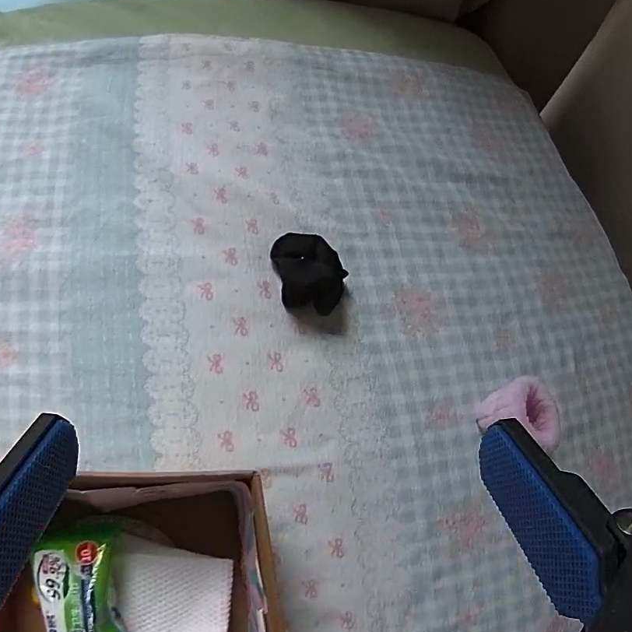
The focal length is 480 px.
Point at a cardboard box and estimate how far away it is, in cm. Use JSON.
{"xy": [273, 602], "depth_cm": 21.9}
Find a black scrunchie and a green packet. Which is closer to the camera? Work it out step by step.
Black scrunchie: pixel (308, 273), depth: about 36.7 cm
Green packet: pixel (82, 610), depth: about 22.2 cm
Compare the depths: 22.2 < 36.7
Closer to the camera: green packet
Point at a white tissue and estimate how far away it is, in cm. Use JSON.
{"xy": [180, 618], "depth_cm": 26.2}
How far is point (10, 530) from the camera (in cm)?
7.3
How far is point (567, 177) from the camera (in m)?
0.530
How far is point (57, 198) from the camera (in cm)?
40.6
